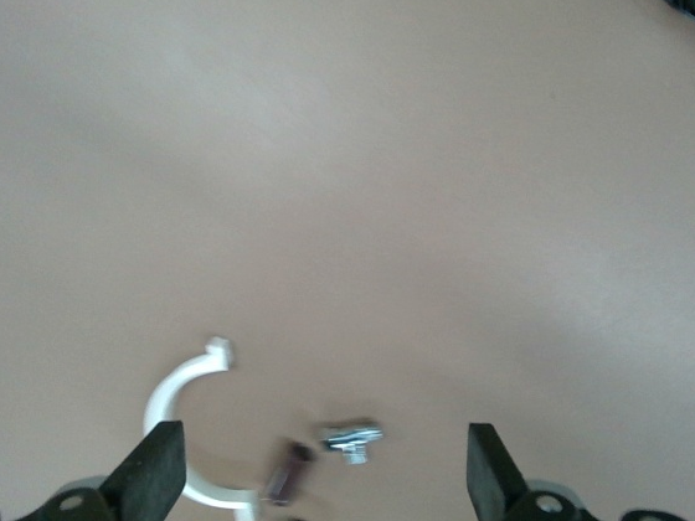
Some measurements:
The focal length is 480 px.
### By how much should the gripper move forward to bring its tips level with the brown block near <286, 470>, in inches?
Roughly 12.2 in ahead of the tips.

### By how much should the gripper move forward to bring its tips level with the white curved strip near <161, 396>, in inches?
Roughly 12.6 in ahead of the tips.

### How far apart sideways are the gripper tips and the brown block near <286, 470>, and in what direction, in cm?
About 6.2 cm to the left.

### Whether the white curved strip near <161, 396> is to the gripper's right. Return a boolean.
false

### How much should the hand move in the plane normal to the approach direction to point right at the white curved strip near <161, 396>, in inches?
Go 7.5 in to the left and 3.9 in down.

